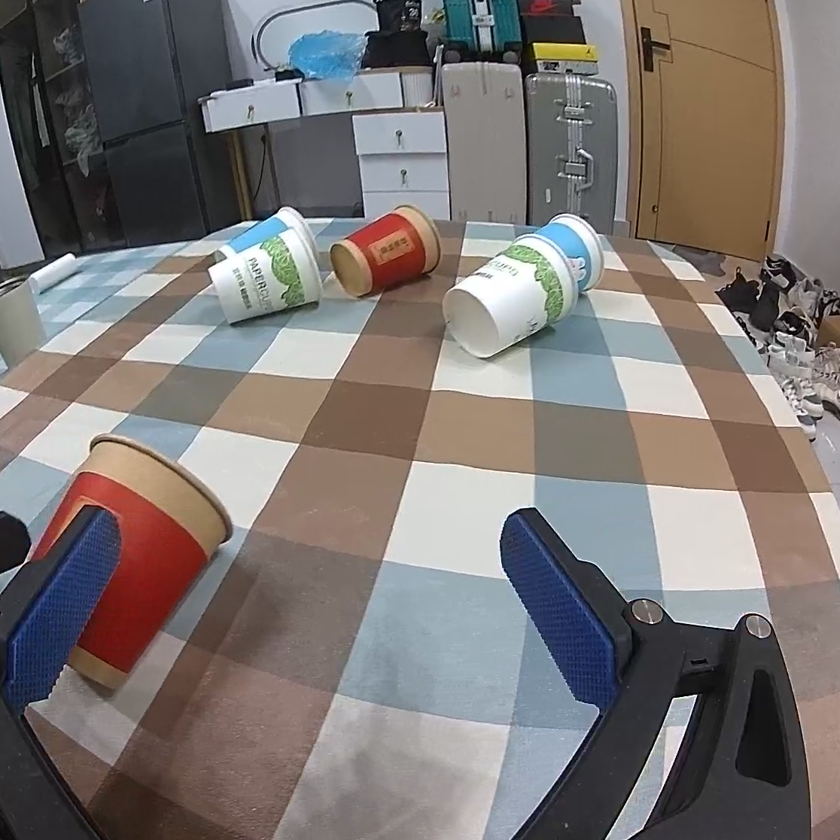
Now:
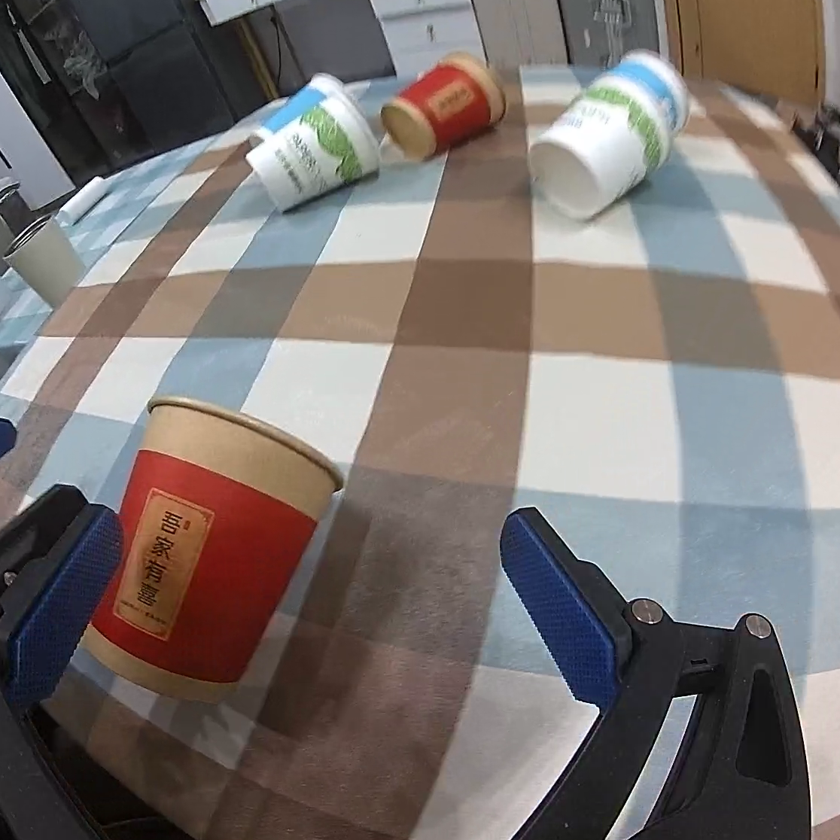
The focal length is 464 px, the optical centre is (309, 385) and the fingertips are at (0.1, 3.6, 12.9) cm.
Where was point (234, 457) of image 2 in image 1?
[157, 487]
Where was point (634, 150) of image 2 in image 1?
[536, 301]
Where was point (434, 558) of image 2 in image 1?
[307, 607]
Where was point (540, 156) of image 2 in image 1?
[453, 303]
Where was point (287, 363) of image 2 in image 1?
[209, 447]
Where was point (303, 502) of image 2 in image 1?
[201, 536]
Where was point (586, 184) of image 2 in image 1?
[488, 329]
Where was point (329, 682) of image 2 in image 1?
[207, 697]
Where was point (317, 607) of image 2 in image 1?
[203, 635]
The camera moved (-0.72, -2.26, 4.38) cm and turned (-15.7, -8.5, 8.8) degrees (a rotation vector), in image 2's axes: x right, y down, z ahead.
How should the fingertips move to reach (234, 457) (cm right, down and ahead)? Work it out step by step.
Match in image 1: (157, 487)
Lens distortion: too large to triangulate
Depth ≈ 12.6 cm
Right of the camera = (x - centre x) × depth / focal length = (234 - 309) × 12.6 / 464 = -2.0 cm
Down from the camera = (y - centre y) × depth / focal length = (457 - 385) × 12.6 / 464 = 2.0 cm
From the fingertips = (right, down, depth) - fingertips = (-2.0, 2.0, 12.6) - (0.1, 3.6, 12.9) = (-2.1, -1.6, -0.3) cm
Between the fingers? maybe
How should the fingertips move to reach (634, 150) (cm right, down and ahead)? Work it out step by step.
Match in image 1: (536, 301)
Lens distortion: too large to triangulate
Depth ≈ 19.5 cm
Right of the camera ≈ 19.0 cm
Down from the camera ≈ -13.8 cm
From the fingertips = (right, down, depth) - fingertips = (19.0, -13.8, 19.5) - (0.1, 3.6, 12.9) = (18.9, -17.4, 6.6) cm
Between the fingers? no
